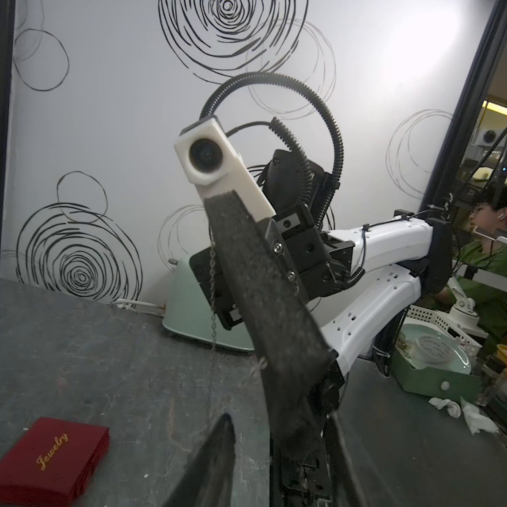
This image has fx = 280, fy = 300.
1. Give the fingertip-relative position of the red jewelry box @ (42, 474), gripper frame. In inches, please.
Measured from the fingertips in the gripper frame, the red jewelry box lies 10.0in to the left, 9.5in down and 4.3in forward.
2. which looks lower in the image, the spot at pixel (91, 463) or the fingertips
The spot at pixel (91, 463) is lower in the image.
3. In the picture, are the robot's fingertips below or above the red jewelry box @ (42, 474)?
In the picture, the robot's fingertips are above the red jewelry box @ (42, 474).
